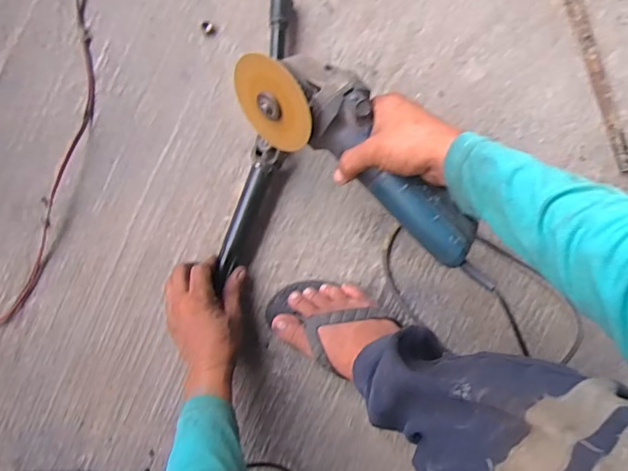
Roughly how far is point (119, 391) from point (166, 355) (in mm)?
72

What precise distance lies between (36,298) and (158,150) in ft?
0.782

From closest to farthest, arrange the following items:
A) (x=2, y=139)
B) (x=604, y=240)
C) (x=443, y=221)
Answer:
(x=604, y=240) < (x=443, y=221) < (x=2, y=139)

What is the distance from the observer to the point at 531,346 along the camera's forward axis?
24.92 inches

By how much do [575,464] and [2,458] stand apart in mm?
668

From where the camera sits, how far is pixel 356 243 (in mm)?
616

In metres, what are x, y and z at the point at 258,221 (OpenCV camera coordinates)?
(-0.069, -0.018, 0.592)

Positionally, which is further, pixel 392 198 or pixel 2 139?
pixel 2 139

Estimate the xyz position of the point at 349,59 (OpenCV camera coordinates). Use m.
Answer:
(0.045, -0.226, 0.606)

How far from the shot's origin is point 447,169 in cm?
40.6

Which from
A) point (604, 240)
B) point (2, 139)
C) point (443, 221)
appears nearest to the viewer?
point (604, 240)

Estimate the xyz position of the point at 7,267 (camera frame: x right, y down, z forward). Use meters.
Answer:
(-0.376, 0.039, 0.578)

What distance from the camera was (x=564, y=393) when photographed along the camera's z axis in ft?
0.716

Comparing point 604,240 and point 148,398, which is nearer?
point 604,240

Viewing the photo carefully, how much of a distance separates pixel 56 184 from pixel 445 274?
0.502 m

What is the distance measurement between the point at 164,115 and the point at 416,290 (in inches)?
15.42

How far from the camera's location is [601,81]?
24.34 inches

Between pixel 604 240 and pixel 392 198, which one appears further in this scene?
pixel 392 198

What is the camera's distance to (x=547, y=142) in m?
0.623

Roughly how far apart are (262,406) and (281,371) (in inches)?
2.01

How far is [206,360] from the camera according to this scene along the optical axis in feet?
1.698

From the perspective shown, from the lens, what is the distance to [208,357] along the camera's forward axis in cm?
51.8

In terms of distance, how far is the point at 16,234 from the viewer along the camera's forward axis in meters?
0.583
